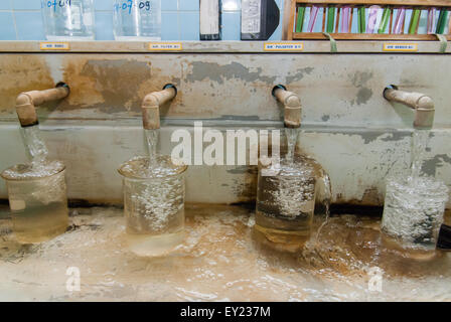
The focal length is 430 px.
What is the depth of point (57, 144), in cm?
78.4
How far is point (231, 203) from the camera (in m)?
0.81
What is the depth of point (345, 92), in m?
0.76
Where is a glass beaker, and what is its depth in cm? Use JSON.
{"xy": [153, 204], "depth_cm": 65.8}
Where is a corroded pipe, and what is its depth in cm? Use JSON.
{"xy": [36, 101], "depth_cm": 66.5}
